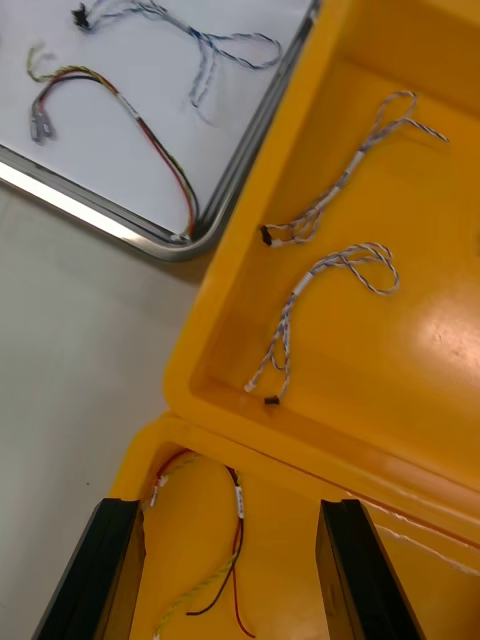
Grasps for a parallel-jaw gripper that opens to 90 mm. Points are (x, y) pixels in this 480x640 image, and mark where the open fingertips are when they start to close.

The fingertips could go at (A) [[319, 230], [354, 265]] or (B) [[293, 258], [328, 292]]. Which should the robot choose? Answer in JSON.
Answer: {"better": "B", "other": "slips"}

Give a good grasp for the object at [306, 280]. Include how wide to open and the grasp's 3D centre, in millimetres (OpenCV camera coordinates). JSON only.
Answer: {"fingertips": [[289, 270], [316, 295]], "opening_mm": 28, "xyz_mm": [54, -28, 299]}

